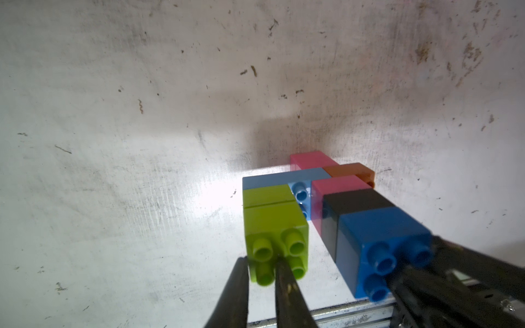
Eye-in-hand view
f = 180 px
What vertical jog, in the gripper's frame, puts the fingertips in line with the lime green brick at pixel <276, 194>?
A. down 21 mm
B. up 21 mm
B
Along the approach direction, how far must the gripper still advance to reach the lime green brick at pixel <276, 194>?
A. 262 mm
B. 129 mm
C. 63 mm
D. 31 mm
D
